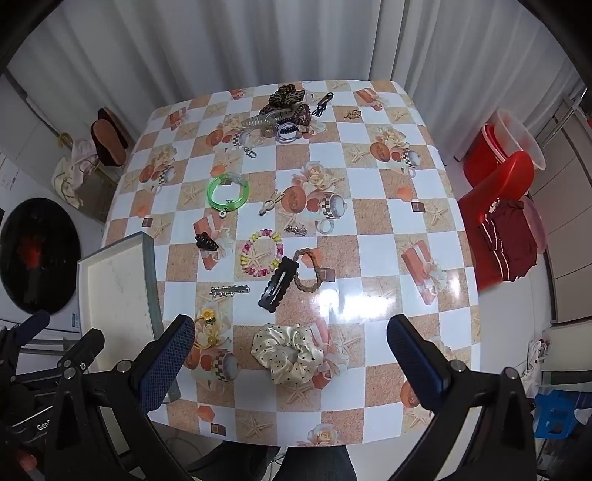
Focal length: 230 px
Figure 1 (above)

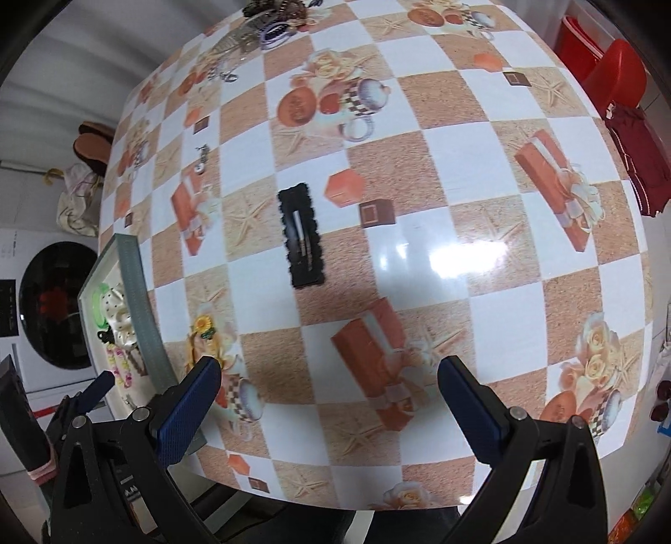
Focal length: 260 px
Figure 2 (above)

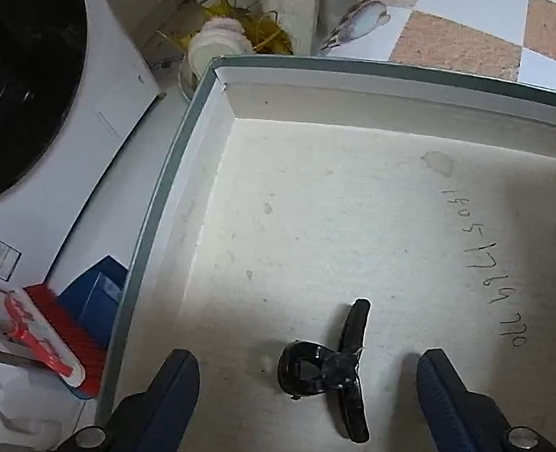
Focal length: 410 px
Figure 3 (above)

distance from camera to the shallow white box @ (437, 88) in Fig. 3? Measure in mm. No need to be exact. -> Around 139 millimetres.
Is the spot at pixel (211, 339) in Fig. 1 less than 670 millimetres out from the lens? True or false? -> True.
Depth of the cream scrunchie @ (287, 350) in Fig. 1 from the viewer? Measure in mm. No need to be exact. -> 289 millimetres, roughly.
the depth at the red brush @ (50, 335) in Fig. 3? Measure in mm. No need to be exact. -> The red brush @ (50, 335) in Fig. 3 sits about 599 millimetres away.
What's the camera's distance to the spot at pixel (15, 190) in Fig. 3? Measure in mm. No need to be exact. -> The spot at pixel (15, 190) in Fig. 3 sits about 659 millimetres away.
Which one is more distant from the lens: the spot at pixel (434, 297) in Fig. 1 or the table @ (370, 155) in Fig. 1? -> The table @ (370, 155) in Fig. 1, I'd say.
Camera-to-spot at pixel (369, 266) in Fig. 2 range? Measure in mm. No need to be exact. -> 184 millimetres or so.
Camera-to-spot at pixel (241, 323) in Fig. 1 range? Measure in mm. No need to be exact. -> The camera is 321 millimetres from the spot at pixel (241, 323) in Fig. 1.
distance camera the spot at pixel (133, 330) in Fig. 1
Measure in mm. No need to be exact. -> 317 millimetres or so.
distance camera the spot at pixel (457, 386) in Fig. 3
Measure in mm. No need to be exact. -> Around 87 millimetres.
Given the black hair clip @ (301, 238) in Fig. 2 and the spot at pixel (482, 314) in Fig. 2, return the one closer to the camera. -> The spot at pixel (482, 314) in Fig. 2.
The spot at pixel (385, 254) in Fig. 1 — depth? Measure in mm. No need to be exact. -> Roughly 333 millimetres from the viewpoint.
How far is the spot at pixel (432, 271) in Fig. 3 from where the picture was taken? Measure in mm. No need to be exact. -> The camera is 136 millimetres from the spot at pixel (432, 271) in Fig. 3.
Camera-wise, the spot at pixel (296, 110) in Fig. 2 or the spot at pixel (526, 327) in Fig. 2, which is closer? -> It looks like the spot at pixel (526, 327) in Fig. 2 is nearer.
